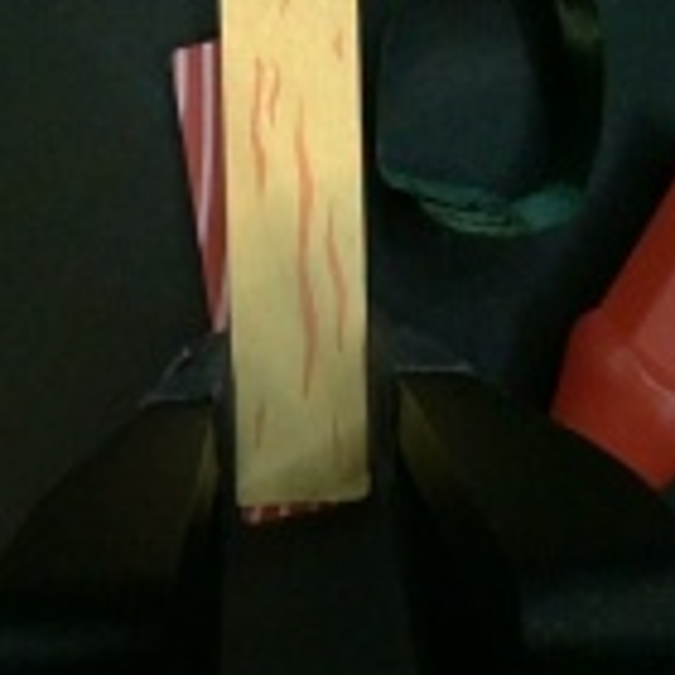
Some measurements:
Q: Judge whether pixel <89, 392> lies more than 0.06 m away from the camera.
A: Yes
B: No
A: A
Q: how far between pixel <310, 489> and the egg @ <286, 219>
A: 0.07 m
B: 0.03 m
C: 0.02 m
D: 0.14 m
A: B
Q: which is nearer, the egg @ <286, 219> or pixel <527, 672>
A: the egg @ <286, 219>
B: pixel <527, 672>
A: B
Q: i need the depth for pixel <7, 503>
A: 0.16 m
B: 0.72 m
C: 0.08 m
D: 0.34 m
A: A
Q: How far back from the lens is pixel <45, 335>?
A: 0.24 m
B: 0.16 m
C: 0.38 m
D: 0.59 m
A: B
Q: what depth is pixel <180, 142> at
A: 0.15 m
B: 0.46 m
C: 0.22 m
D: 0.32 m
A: A
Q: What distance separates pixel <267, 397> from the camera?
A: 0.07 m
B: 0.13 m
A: B
